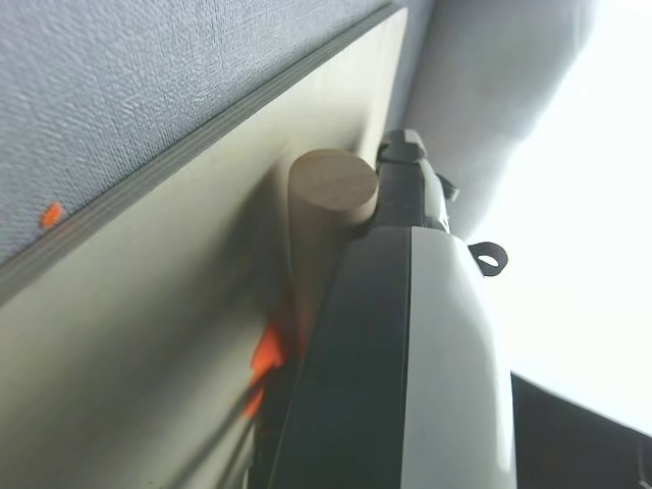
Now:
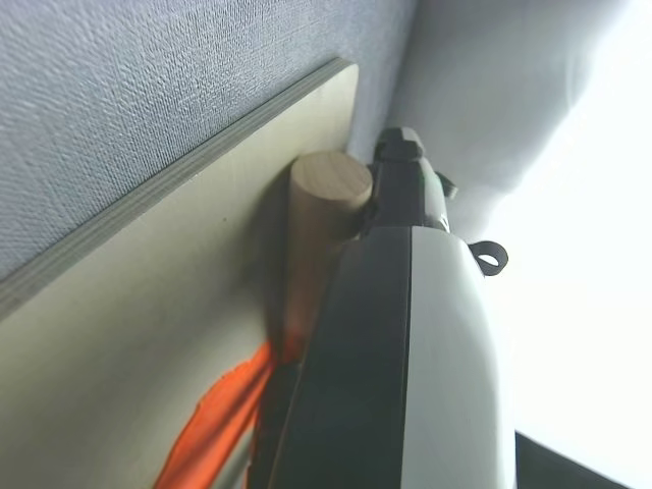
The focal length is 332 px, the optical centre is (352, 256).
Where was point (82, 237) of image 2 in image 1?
[263, 91]
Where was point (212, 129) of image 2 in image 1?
[323, 39]
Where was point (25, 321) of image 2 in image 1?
[240, 135]
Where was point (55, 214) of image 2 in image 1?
[253, 69]
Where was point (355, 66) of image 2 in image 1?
[405, 10]
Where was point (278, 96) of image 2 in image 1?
[357, 24]
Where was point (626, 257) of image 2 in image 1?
[628, 197]
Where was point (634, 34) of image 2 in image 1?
out of view
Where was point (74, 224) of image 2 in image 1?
[258, 82]
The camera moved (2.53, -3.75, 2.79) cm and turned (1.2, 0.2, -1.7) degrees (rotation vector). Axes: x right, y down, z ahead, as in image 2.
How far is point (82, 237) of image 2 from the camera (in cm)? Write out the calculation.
In image 1: (263, 91)
Lens distortion: too large to triangulate
Estimated depth ≈ 5.6 cm
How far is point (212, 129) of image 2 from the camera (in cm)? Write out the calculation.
In image 1: (323, 39)
Lens distortion: small
With the camera's turn undone = (323, 39) rotated by (-1.2, -0.2, 1.7) degrees = (328, 48)
Shift in x = 328 - 212 = 116 px
Pixels from centre = 328 - 352 = -24 px
Depth = (focal length · move right - pixels from centre · move ahead) / shift = (332 · 2.53 - (-24) · 2.79) / 116 = (839.96 - (-66.96)) / 116 = 906.92 / 116 = 7.8 cm
